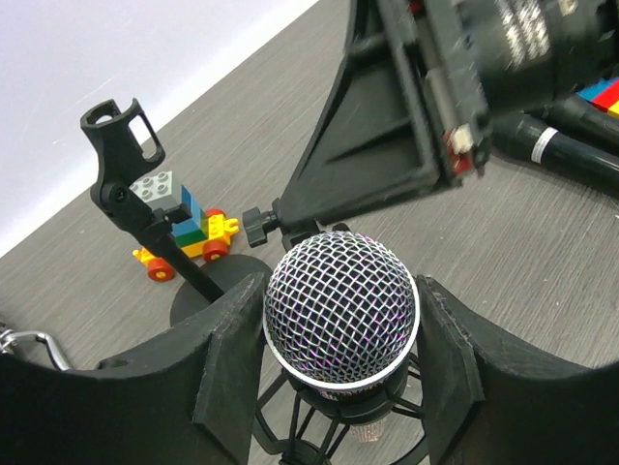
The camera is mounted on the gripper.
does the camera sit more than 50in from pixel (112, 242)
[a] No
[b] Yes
a

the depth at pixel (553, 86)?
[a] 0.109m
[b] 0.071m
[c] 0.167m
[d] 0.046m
c

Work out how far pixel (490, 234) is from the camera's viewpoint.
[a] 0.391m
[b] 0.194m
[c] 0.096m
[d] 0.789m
a

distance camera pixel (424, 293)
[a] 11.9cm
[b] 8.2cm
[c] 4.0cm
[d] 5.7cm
a

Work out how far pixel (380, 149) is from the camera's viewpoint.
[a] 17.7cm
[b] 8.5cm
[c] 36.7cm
a

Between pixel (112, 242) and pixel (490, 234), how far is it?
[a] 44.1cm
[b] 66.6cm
a

